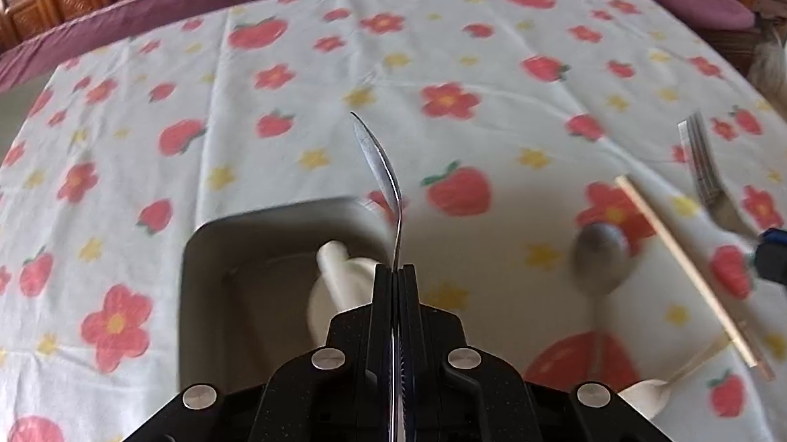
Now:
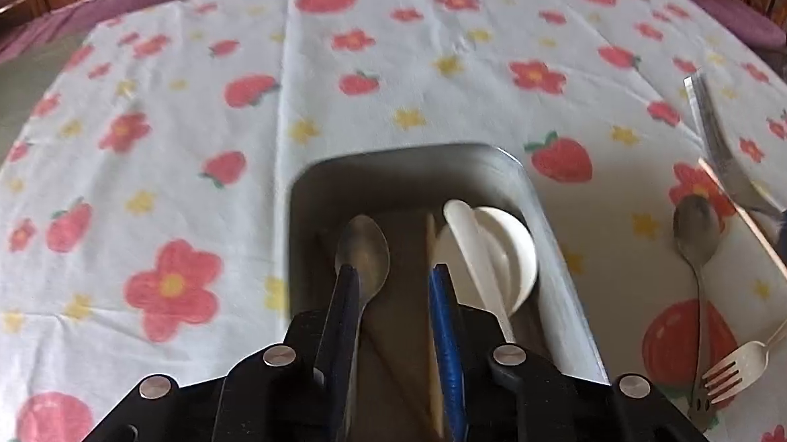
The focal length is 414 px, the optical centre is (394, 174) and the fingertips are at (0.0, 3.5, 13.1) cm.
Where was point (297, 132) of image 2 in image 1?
[216, 179]
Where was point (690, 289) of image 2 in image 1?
[586, 321]
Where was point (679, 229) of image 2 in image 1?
[579, 257]
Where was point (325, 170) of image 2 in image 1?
[215, 229]
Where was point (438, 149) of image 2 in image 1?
[317, 204]
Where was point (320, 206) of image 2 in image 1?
[218, 258]
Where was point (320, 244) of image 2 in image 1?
[231, 282]
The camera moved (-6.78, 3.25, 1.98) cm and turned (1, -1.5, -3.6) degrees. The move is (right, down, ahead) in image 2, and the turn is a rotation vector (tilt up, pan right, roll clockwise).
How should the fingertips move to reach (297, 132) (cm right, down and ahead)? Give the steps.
In image 1: (216, 179)
Lens distortion: too large to triangulate
Estimated depth ≈ 31.2 cm
Right of the camera ≈ -7.5 cm
Down from the camera ≈ -3.3 cm
Offset = (right, down, depth) - fingertips = (-7.5, -3.3, 31.2) - (0.0, 3.5, 13.1) = (-7.5, -6.8, 18.1) cm
Is that point where the fingertips would close? no
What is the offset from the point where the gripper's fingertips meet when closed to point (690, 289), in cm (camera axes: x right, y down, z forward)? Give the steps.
In image 1: (586, 321)
Lens distortion: too large to triangulate
Estimated depth ≈ 21.0 cm
Right of the camera ≈ 19.2 cm
Down from the camera ≈ 7.5 cm
Offset = (right, down, depth) - fingertips = (19.2, 7.5, 21.0) - (0.0, 3.5, 13.1) = (19.2, 4.0, 7.9) cm
Is that point where the fingertips would close? no
